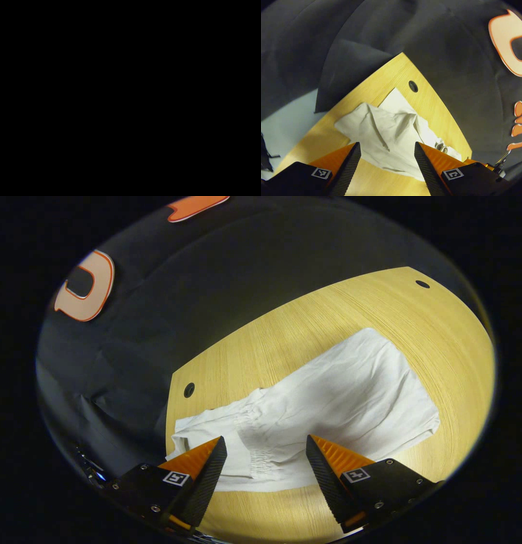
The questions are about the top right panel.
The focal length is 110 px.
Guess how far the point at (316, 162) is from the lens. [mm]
The point at (316, 162) lies at roughly 73 millimeters from the camera.
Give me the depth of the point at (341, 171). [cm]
The depth of the point at (341, 171) is 6.8 centimeters.
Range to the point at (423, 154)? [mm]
The estimated depth of the point at (423, 154) from the camera is 108 millimeters.
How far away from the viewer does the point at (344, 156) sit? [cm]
Looking through the camera, the point at (344, 156) is about 9.7 centimeters away.
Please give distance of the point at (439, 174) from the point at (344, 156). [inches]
A straight line from the point at (439, 174) to the point at (344, 156) would be 3.8 inches long.
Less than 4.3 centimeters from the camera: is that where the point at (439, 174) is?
nope
